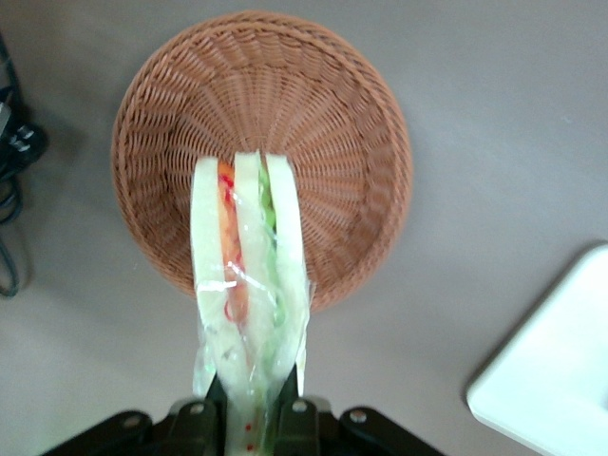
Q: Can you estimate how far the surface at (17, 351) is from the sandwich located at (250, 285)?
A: 21.1 inches
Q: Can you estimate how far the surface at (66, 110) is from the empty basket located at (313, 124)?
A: 10.8 inches
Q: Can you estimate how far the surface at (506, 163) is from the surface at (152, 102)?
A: 14.4 inches
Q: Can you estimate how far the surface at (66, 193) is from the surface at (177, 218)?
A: 5.5 inches
